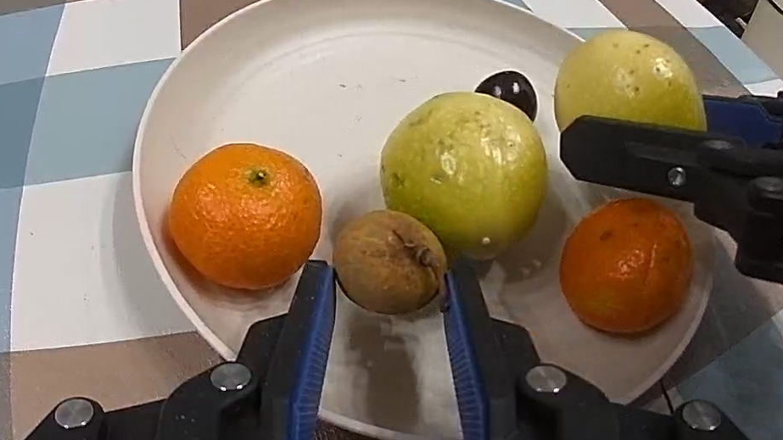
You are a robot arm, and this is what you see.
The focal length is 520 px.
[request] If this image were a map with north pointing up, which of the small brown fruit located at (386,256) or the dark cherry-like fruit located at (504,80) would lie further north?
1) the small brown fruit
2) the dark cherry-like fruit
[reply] 2) the dark cherry-like fruit
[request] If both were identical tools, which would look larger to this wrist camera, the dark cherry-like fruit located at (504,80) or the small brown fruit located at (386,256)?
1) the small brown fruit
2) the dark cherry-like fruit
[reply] 1) the small brown fruit
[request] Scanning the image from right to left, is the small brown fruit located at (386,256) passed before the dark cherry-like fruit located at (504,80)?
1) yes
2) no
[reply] 2) no
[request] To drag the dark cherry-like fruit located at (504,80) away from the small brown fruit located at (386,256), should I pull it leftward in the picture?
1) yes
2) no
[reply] 2) no
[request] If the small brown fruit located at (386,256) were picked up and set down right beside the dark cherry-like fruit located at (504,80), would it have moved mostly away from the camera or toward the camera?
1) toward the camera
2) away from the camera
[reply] 2) away from the camera
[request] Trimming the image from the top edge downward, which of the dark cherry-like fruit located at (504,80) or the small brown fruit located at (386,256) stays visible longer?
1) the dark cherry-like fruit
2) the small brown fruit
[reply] 2) the small brown fruit
